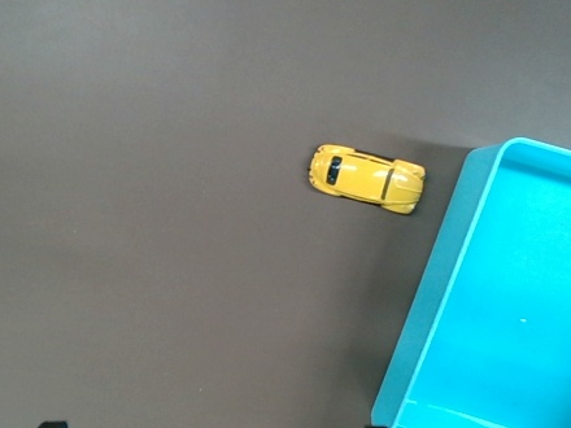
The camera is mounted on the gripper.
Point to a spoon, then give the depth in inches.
I don't see the spoon anywhere in the frame.
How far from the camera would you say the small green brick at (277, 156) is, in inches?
The camera can't see the small green brick from here.
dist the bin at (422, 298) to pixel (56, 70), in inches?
16.3 in.
